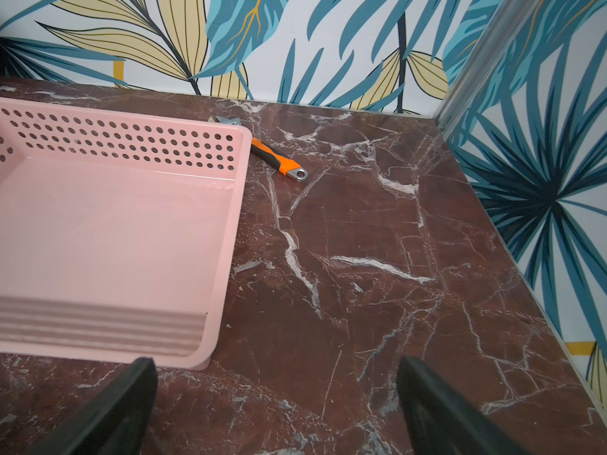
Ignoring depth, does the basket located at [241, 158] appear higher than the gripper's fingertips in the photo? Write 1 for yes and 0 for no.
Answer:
1.
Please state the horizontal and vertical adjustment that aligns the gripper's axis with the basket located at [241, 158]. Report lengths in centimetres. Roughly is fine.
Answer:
Move 4 centimetres left and 2 centimetres up.
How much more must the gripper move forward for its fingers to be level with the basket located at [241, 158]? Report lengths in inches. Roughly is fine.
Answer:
The basket located at [241, 158] is 9 inches ahead.
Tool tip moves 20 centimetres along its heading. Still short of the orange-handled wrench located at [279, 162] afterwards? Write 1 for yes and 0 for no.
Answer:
1
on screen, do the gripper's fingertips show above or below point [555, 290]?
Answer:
The gripper's fingertips appear below point [555, 290] in the image.
